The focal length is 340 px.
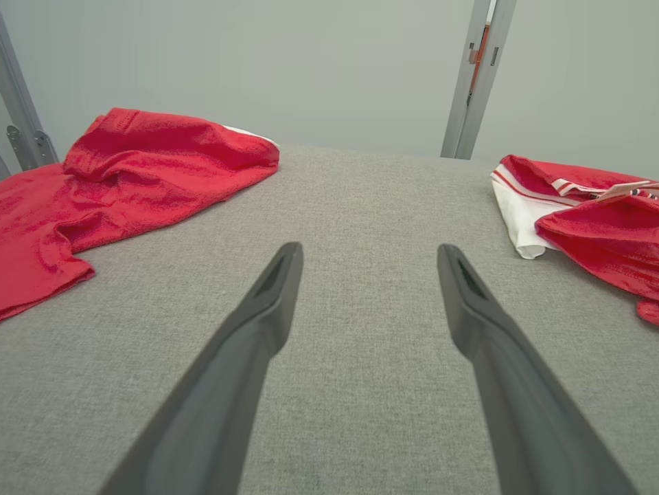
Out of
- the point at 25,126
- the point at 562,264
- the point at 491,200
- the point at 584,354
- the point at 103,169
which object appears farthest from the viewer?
the point at 25,126

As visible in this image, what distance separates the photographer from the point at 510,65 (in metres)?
0.652

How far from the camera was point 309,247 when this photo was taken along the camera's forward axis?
0.933 ft

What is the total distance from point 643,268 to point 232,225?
0.339m

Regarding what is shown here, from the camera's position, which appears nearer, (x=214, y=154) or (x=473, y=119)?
(x=214, y=154)

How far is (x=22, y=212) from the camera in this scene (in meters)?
0.289

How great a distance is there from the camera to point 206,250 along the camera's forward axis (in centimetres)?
28.0

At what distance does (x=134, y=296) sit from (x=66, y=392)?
0.069 m

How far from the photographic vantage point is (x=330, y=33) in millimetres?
655

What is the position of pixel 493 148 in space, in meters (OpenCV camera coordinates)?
(0.390, -0.236, 0.758)

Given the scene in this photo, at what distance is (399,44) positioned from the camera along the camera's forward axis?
653mm

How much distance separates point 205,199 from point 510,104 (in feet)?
2.272

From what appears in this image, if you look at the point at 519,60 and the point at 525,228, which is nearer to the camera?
the point at 525,228

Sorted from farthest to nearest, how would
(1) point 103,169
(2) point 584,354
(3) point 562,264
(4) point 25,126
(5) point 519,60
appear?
1. (4) point 25,126
2. (5) point 519,60
3. (1) point 103,169
4. (3) point 562,264
5. (2) point 584,354

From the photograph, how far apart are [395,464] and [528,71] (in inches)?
30.92

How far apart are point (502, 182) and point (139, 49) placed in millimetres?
767

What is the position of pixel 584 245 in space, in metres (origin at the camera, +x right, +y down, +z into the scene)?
(0.206, -0.001, 0.252)

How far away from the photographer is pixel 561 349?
21.2 centimetres

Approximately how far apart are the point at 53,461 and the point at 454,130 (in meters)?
0.807

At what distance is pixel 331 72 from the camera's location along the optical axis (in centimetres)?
69.7

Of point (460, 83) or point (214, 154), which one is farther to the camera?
point (460, 83)

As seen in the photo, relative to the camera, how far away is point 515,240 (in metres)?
0.283

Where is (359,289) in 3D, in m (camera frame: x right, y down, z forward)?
(0.022, 0.031, 0.249)
